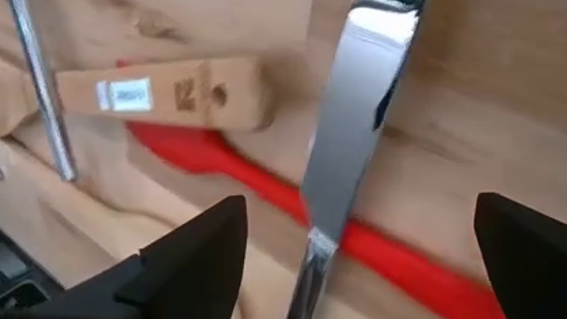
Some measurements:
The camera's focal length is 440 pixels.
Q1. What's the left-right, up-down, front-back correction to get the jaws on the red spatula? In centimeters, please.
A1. I'd say 1.8 cm right, 3.8 cm down and 2.5 cm forward.

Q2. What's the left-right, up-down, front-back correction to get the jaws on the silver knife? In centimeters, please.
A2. I'd say 0.5 cm left, 1.3 cm up and 2.8 cm forward.

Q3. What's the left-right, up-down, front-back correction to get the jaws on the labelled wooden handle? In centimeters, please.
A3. I'd say 7.1 cm left, 1.2 cm up and 6.6 cm forward.

